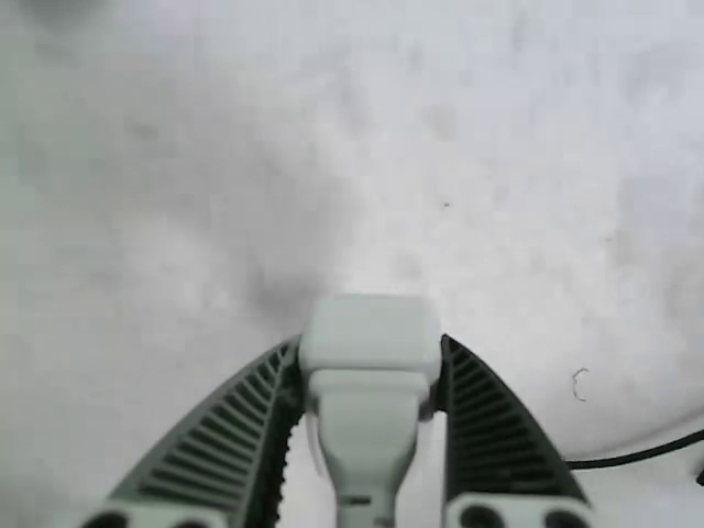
<question>How much distance separates the camera from the surface at x=315, y=83 in centimeters?</question>
<answer>13.6 cm.</answer>
<question>How far off is the surface at x=105, y=267 from whoever took this picture in centimeters?</question>
<answer>17.2 cm.</answer>
<question>Depth ordering question: the surface at x=636, y=39 in front of the surface at x=649, y=331 relative to the camera?</question>
<answer>Yep.</answer>
<question>How far back from the lens is the surface at x=397, y=58 in centimeters?</question>
<answer>13.1 cm.</answer>
<question>What's the camera's distance to the surface at x=630, y=223 in centimeters?</question>
<answer>15.6 cm.</answer>
